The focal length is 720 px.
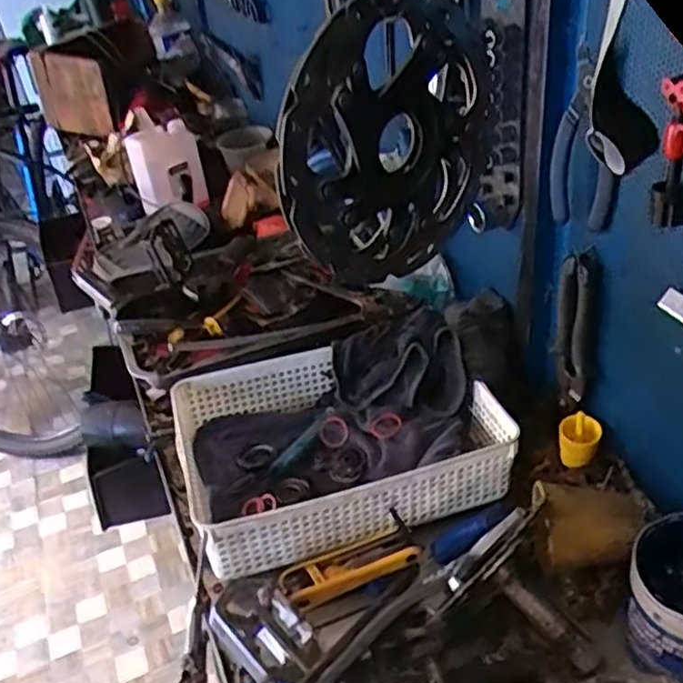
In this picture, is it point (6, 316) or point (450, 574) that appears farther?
point (6, 316)

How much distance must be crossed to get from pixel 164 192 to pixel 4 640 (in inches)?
42.87

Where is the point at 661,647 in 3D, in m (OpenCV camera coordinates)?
(0.249, 0.239, 0.546)

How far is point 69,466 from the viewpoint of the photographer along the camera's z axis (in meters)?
2.052

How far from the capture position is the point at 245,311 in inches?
36.35

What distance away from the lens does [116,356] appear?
3.774ft

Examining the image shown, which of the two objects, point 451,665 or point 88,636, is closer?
point 451,665

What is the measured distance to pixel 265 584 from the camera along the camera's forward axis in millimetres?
646

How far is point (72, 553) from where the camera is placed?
1.850m

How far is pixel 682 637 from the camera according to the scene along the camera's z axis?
524mm

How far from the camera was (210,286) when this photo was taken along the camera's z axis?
3.057 feet

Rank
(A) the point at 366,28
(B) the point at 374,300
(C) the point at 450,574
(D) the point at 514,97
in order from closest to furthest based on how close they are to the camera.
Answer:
(A) the point at 366,28 → (C) the point at 450,574 → (D) the point at 514,97 → (B) the point at 374,300

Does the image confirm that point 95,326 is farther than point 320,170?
Yes

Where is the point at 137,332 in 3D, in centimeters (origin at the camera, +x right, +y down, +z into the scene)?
(-25.5, -1.1, 90.9)

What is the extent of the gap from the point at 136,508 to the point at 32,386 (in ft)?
4.796

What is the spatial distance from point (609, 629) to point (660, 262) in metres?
0.325

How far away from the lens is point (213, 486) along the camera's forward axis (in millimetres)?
780

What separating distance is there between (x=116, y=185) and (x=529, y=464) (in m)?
1.055

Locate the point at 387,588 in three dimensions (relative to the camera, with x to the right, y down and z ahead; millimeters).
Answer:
(44, 233, 672)

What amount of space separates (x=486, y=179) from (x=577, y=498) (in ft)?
1.114

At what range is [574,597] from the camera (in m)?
0.631

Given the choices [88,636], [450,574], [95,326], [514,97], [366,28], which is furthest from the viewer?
[95,326]

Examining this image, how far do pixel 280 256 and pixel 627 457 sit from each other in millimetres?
509
